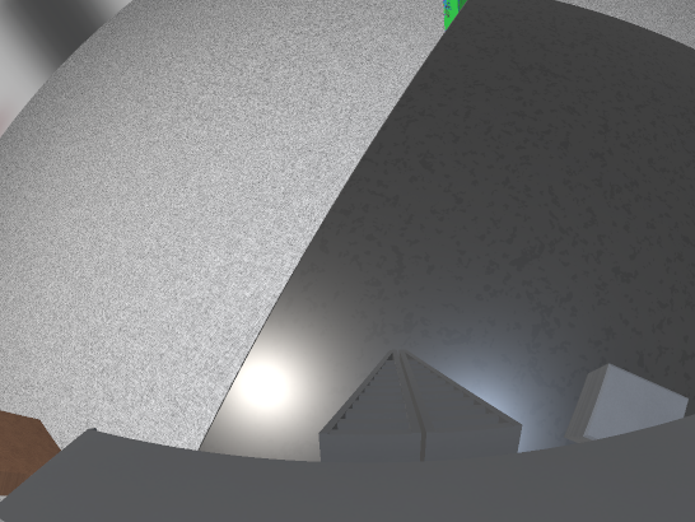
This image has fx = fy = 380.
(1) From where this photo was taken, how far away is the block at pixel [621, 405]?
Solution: 0.12 m
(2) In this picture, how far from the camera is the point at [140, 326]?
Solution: 1.10 m
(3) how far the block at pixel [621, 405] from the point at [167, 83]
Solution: 2.26 m
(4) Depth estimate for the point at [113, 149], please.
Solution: 1.62 m
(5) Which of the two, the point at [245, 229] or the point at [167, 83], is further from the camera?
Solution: the point at [167, 83]
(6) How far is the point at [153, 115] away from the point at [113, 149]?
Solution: 0.27 m
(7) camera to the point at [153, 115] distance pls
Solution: 1.66 m
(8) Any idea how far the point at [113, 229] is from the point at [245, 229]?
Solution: 0.65 m
